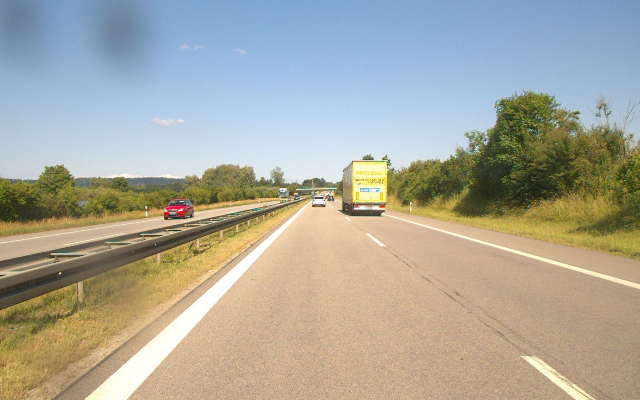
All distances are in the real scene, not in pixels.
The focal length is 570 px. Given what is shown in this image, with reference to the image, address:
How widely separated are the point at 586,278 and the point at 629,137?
24.2 metres

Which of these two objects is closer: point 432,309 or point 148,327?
point 148,327

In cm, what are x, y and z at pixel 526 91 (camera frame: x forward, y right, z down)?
(3629, 1324, -662)

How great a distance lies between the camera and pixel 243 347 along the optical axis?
225 inches

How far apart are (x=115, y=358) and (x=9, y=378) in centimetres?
91

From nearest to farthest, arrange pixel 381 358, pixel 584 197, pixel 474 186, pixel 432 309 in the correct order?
pixel 381 358
pixel 432 309
pixel 584 197
pixel 474 186

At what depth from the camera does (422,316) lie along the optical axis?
282 inches

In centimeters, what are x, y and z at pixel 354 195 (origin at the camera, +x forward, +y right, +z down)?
(4133, 249, -32)

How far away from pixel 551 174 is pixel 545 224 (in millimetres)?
3463

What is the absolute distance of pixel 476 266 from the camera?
1238cm

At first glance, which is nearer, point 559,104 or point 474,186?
point 559,104

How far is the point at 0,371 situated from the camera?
4816 mm

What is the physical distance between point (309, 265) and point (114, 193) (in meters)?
63.5

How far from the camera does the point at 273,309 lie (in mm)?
7669

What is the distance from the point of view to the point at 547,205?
98.8 ft

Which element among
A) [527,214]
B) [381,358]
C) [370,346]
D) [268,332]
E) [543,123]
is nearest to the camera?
[381,358]

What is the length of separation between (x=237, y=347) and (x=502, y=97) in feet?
112

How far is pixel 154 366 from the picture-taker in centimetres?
510

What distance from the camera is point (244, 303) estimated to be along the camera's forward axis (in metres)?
8.05

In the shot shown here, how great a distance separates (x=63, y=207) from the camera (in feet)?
185

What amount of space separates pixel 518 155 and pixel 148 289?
30815mm

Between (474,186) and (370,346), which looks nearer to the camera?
(370,346)

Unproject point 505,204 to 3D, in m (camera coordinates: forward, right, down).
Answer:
(36.01, 11.78, 0.26)
